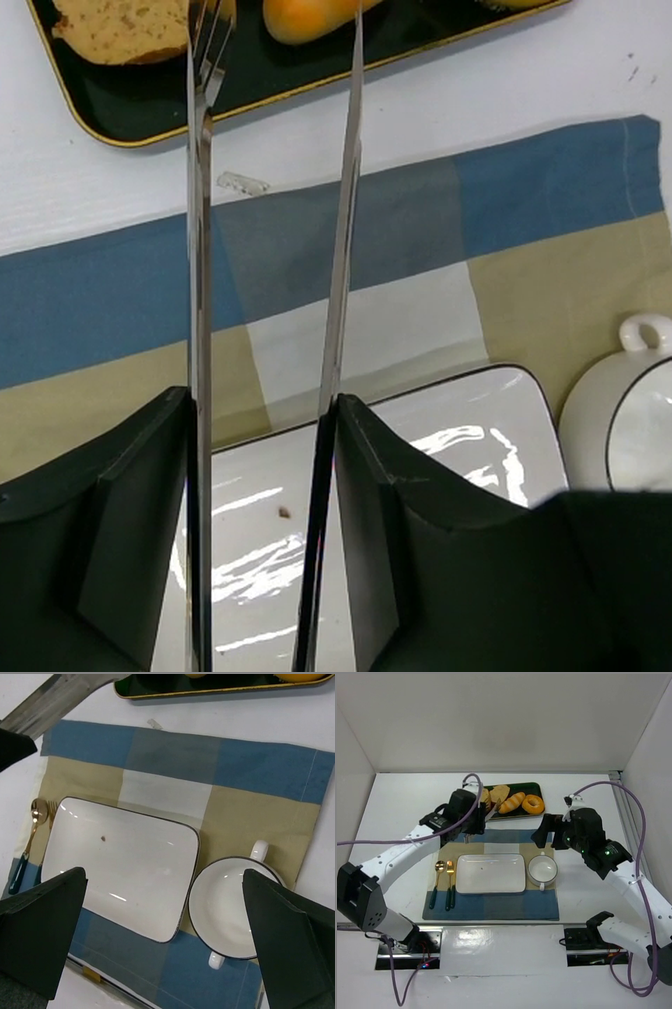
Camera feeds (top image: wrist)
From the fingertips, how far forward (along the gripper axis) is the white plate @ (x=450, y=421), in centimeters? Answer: Roughly 8.2 cm ahead of the tips.
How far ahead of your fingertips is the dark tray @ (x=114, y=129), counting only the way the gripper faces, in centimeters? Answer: Around 19.5 cm to go.
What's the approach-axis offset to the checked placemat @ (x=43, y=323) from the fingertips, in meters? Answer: Still 0.107 m.
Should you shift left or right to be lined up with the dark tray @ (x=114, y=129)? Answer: For the dark tray @ (x=114, y=129), it's left.
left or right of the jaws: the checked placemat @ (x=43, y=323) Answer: Left.
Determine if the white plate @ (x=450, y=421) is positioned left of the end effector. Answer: No.
